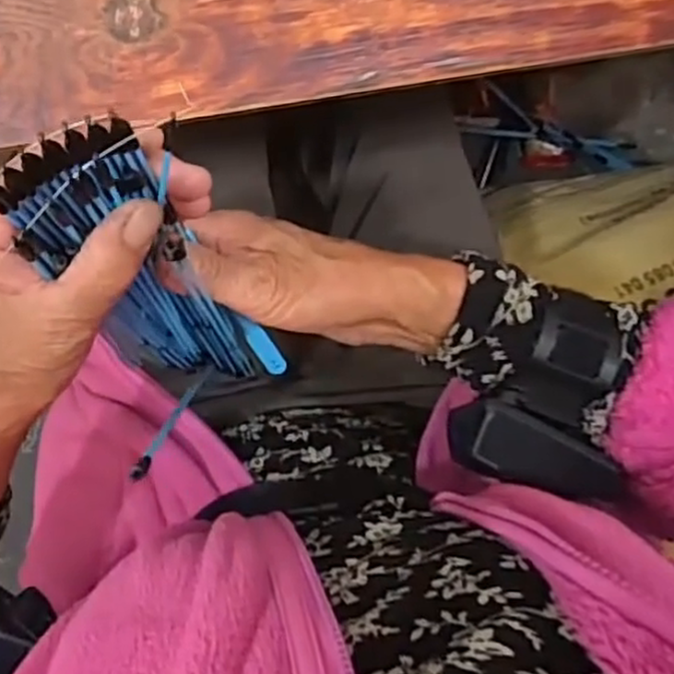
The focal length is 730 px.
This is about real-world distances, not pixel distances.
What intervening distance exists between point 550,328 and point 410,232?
0.881 ft

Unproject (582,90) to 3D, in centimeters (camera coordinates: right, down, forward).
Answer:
(33.7, -36.6, 112.1)

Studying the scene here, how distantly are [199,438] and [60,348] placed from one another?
0.200m

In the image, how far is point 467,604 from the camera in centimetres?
28.2

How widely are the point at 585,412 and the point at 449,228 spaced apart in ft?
0.851

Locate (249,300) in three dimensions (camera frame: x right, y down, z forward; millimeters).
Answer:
(-43, -19, 342)

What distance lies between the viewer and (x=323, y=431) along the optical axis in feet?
1.578

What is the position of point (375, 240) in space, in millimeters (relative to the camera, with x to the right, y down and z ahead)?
(26, -85, 626)

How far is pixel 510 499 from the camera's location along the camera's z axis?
13.51 inches

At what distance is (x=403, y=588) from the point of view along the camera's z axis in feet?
0.962

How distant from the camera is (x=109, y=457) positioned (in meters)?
0.494

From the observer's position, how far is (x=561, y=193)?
1.073 metres

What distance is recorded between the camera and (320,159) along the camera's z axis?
2.316 ft

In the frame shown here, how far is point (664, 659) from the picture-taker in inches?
9.59

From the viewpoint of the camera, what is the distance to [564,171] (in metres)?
1.234
